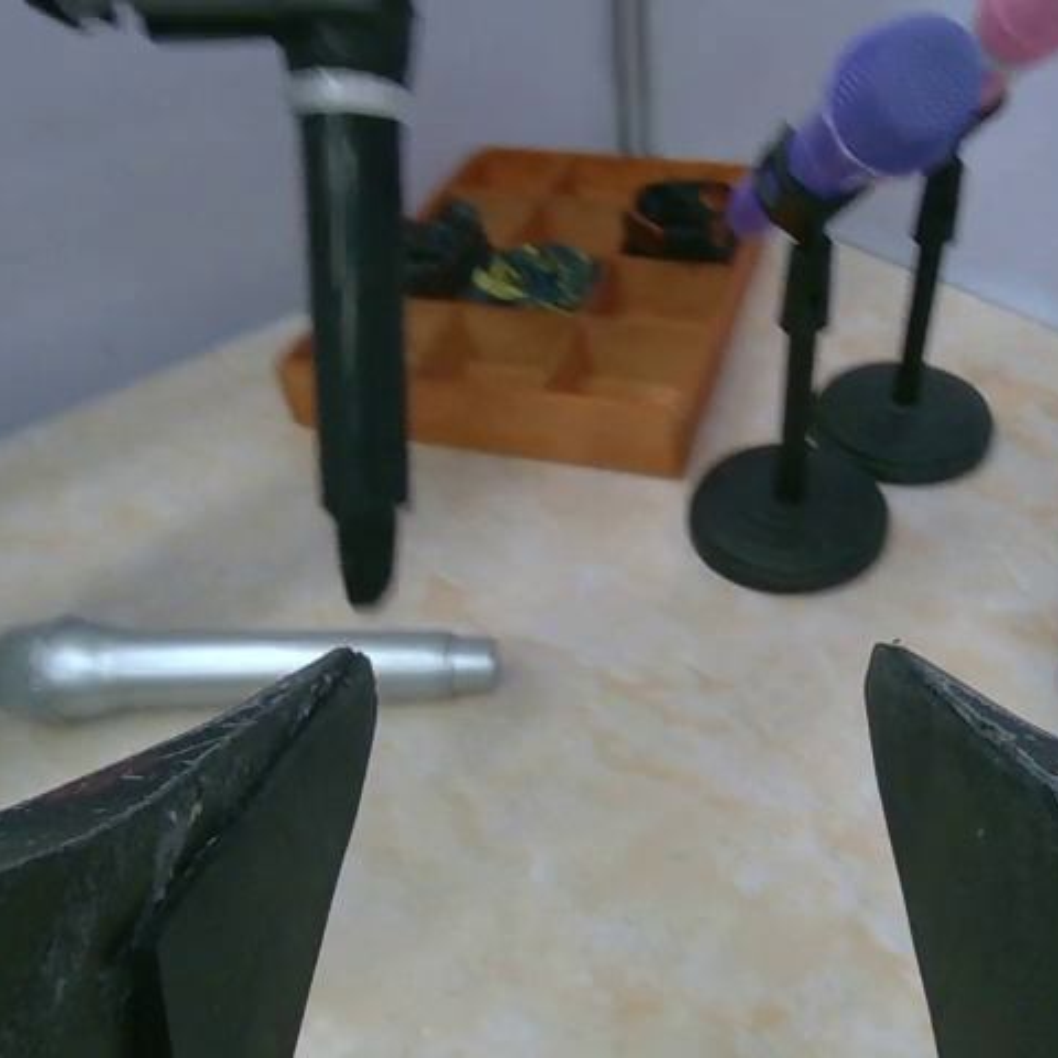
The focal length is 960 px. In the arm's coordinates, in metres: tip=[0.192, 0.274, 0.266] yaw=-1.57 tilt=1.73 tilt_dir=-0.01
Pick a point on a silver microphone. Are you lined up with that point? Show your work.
Silver microphone: pixel (71, 671)
Going straight down, the gripper lands: below the picture
Gap right in the picture ≈ -0.265 m
Gap up in the picture ≈ 0.190 m
Picture right, in the arm's axes = (cos(yaw), sin(yaw)) = (cos(-1.57), sin(-1.57)) = (0.001, -1.000)
Picture up, in the arm's axes = (-sin(yaw), cos(yaw)) = (1.000, 0.001)
Move = gap right × picture right + gap up × picture up = -0.265 × (0.001, -1.000) + 0.190 × (1.000, 0.001) = (0.190, 0.265) m
Target = tip + move = (0.192, 0.274) + (0.190, 0.265) = (0.382, 0.539) m
Length of the move = √(0.190² + 0.265²) = 0.326 m
Lined up (within 0.02 m)? 0.326 ≥ 0.02, so no
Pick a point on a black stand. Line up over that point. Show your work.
Black stand: pixel (785, 501)
Going straight down, the gripper lands: below the picture
Gap right in the picture ≈ 0.076 m
Gap up in the picture ≈ 0.307 m
Picture right, in the arm's axes = (cos(yaw), sin(yaw)) = (cos(-1.57), sin(-1.57)) = (0.001, -1.000)
Picture up, in the arm's axes = (-sin(yaw), cos(yaw)) = (1.000, 0.001)
Move = gap right × picture right + gap up × picture up = 0.076 × (0.001, -1.000) + 0.307 × (1.000, 0.001) = (0.307, -0.076) m
Target = tip + move = (0.192, 0.274) + (0.307, -0.076) = (0.499, 0.198) m
Length of the move = √(0.307² + (-0.076)²) = 0.316 m
Lined up already (within 0.02 m)? 0.316 ≥ 0.02, so no
